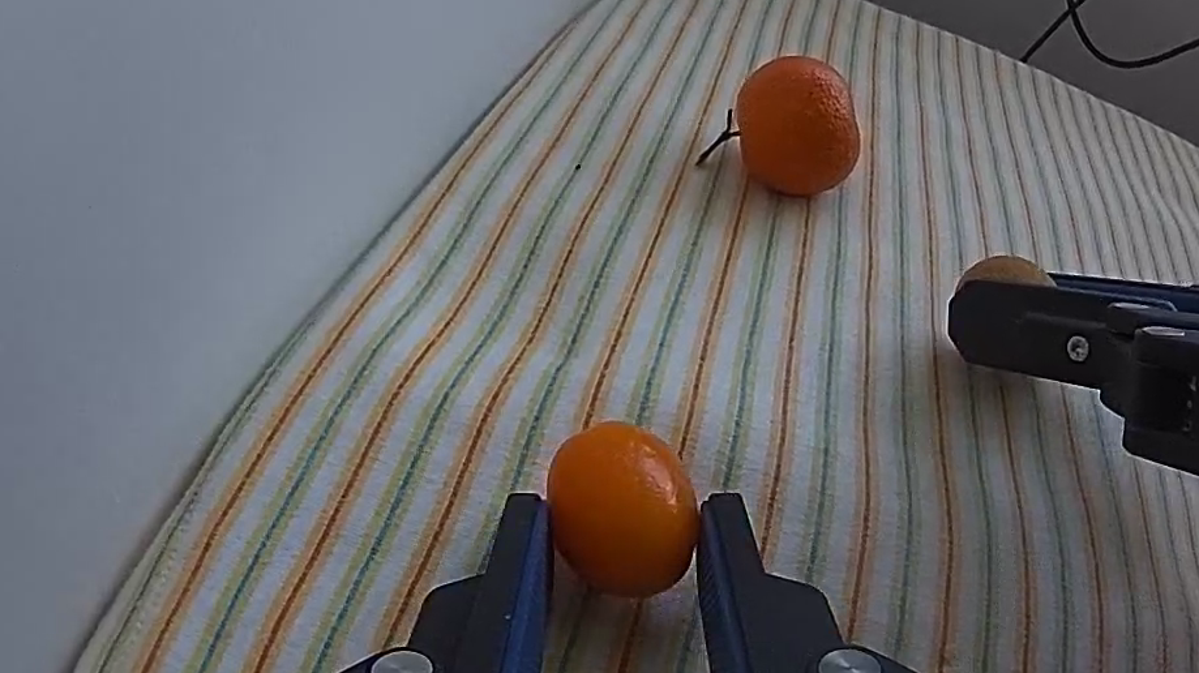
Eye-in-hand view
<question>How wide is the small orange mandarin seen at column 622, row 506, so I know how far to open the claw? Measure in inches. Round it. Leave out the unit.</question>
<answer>1</answer>
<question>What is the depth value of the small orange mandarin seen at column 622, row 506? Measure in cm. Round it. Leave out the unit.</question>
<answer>12</answer>
